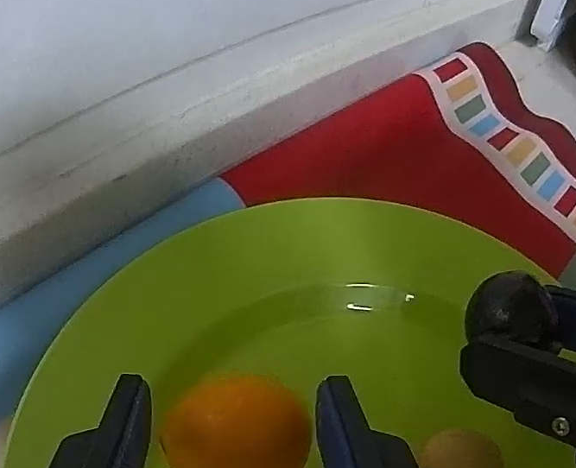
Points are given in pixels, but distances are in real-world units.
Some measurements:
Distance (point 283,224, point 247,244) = 1.6 centimetres.
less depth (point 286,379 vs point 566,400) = Point 566,400.
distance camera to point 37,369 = 14.5 centimetres.
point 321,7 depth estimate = 21.1 centimetres.
